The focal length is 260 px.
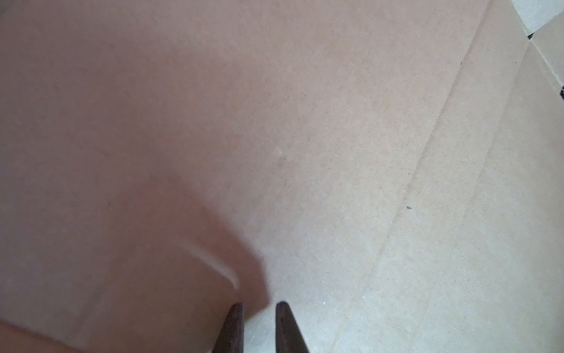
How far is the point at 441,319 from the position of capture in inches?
6.11

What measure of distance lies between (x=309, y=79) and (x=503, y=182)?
0.162 metres

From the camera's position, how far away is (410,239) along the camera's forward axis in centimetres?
14.5

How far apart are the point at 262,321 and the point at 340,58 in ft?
0.362

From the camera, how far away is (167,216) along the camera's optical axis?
86 millimetres

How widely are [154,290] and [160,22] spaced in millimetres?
84

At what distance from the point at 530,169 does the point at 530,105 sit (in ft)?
0.145

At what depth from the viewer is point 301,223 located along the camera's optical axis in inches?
4.40

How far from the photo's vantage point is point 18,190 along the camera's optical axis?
67 mm

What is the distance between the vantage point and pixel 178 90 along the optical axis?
8.6 cm

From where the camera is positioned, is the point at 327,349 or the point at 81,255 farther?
the point at 327,349

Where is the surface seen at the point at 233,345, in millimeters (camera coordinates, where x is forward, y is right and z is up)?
(73, -14, -44)

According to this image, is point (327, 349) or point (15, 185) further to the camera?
point (327, 349)

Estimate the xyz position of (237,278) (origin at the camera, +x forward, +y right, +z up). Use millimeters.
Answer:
(98, -17, -36)

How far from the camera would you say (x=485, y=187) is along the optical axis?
17.8 cm

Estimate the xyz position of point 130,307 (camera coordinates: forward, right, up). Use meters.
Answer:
(0.081, -0.049, -0.040)

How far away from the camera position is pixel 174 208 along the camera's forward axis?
0.087m

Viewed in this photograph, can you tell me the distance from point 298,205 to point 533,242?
0.666 feet

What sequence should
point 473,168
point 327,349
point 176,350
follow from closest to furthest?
point 176,350, point 327,349, point 473,168

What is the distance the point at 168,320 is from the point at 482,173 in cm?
19.4

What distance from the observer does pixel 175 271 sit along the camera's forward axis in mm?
87

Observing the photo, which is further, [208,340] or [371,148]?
[371,148]

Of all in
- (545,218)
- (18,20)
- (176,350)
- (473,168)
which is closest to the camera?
(18,20)
